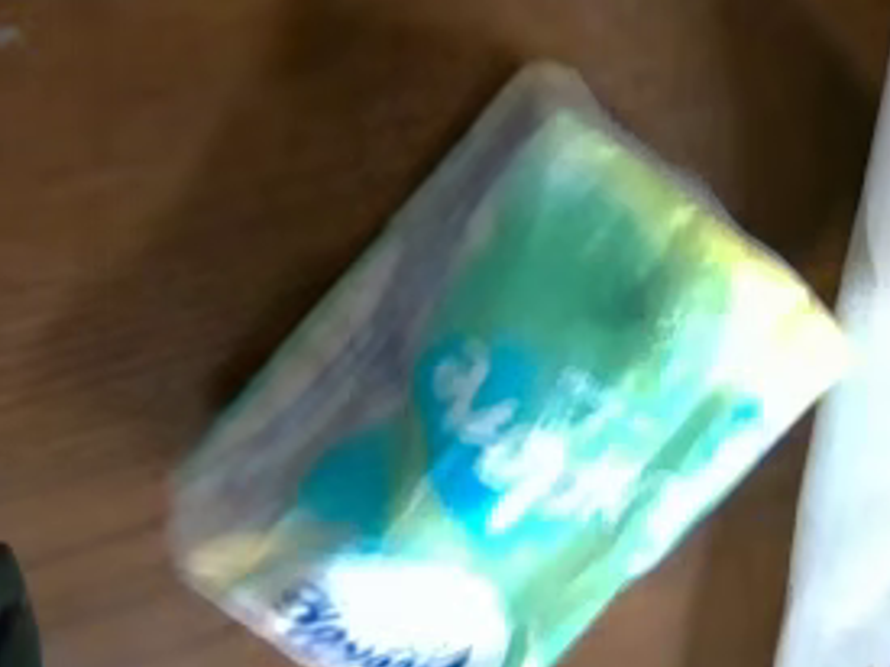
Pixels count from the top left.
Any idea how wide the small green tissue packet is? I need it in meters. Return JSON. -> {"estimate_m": 0.071}
